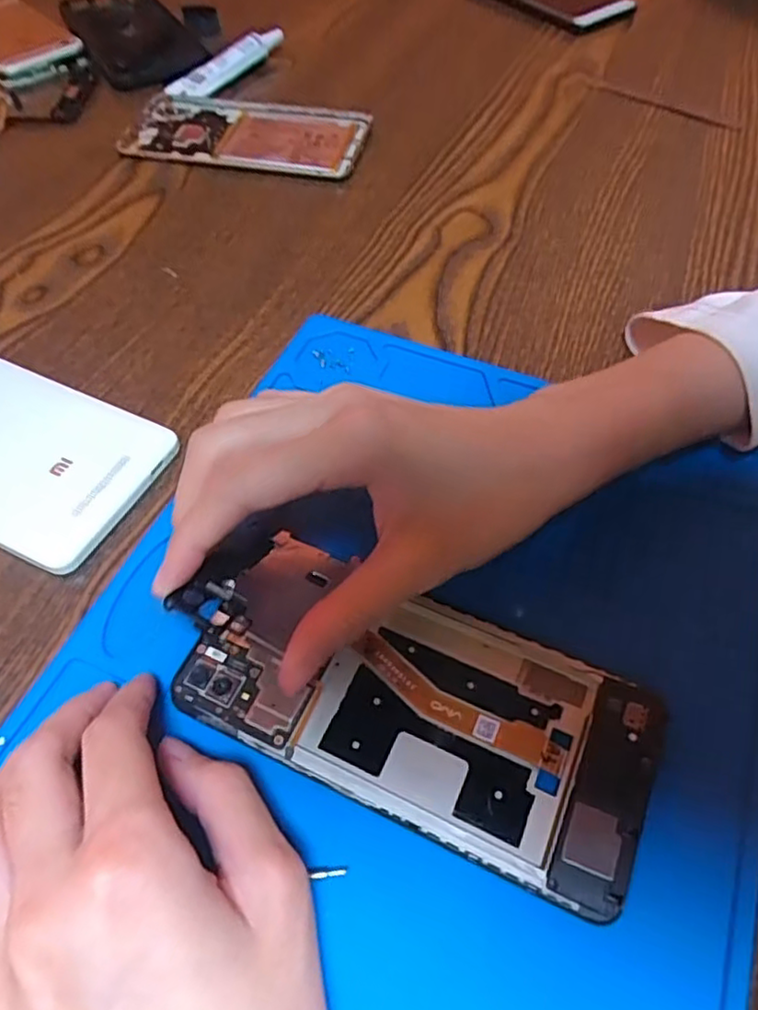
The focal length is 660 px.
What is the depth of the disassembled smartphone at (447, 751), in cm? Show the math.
Opposite edges: (176, 593), (643, 826)
Actual span parallel to the image plane ~ 17.0 cm
Apparent span = sqrt((643 - 176)**2 + (826 - 593)**2) = 522 px
Depth = focal length * actual span / apparent span = 660 * 17.0 / 522 = 21.5 cm
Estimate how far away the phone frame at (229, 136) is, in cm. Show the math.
Opposite edges: (133, 126), (362, 149)
Actual span parallel to the image plane ~ 15.1 cm
Apparent span = sqrt((362 - 133)**2 + (149 - 126)**2) = 230 px
Depth = focal length * actual span / apparent span = 660 * 15.1 / 230 = 43.3 cm
